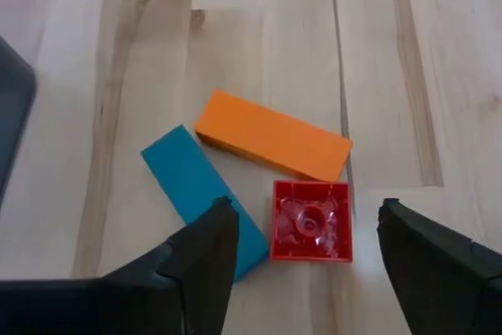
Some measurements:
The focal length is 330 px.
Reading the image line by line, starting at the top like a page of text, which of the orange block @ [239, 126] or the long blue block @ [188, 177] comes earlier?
the orange block

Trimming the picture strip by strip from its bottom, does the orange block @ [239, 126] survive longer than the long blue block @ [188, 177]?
yes

